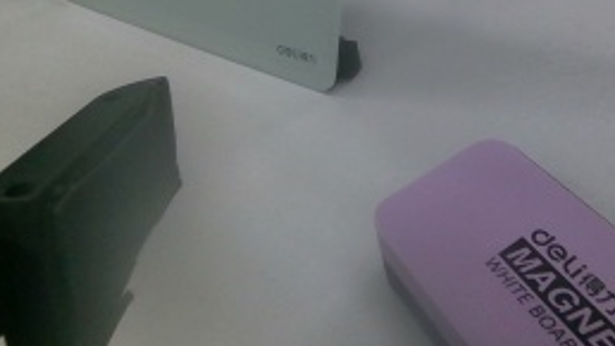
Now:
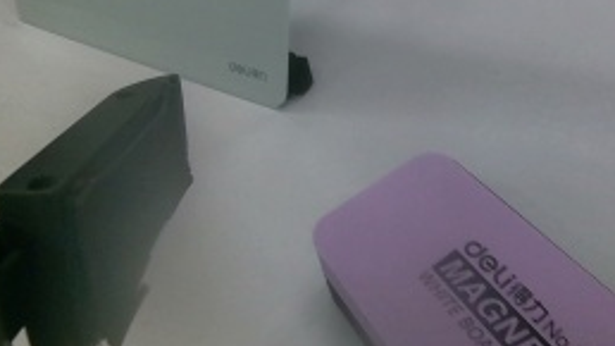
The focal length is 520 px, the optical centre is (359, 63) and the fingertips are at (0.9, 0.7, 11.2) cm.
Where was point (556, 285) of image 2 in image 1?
out of view
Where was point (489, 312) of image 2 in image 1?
[560, 302]
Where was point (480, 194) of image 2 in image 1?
[545, 182]
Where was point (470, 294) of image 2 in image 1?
[540, 283]
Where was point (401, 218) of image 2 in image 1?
[464, 203]
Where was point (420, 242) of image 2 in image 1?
[484, 228]
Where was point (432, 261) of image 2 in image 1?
[498, 248]
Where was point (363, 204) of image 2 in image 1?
[424, 188]
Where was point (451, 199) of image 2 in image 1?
[515, 186]
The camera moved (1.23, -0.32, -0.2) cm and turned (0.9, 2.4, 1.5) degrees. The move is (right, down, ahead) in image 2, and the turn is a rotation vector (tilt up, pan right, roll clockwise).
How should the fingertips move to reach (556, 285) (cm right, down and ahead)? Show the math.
Match in image 1: out of view, so can't triangulate
Depth by eye ≈ 12.8 cm
Right of the camera = (x - centre x) · depth / focal length = (556 - 359) · 12.8 / 520 = 4.8 cm
Down from the camera = (y - centre y) · depth / focal length = (285 - 63) · 12.8 / 520 = 5.5 cm
From the fingertips = (right, down, depth) - fingertips = (4.8, 5.5, 12.8) - (0.9, 0.7, 11.2) = (3.9, 4.8, 1.6) cm
Would closing now pinch that exact spot? no
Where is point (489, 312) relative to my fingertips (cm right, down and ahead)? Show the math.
Match in image 1: (560, 302)
Lens distortion: small
Corrected for the turn = (560, 302) rotated by (-0.9, -2.4, -1.5) degrees = (543, 303)
Shift in x = 543 - 489 = 54 px
Pixels from centre = 543 - 359 = 184 px
Depth = (focal length · move right - pixels from centre · move ahead) / shift = (520 · 1.23 - 184 · (-0.2)) / 54 = (639.6 - (-36.8)) / 54 = 676.4 / 54 = 12.5 cm
Right of the camera = (x - centre x) · depth / focal length = (489 - 359) · 12.5 / 520 = 3.1 cm
Down from the camera = (y - centre y) · depth / focal length = (312 - 63) · 12.5 / 520 = 6.0 cm
From the fingertips = (right, down, depth) - fingertips = (3.1, 6.0, 12.5) - (0.9, 0.7, 11.2) = (2.2, 5.3, 1.3) cm
Would closing now pinch that exact spot? no
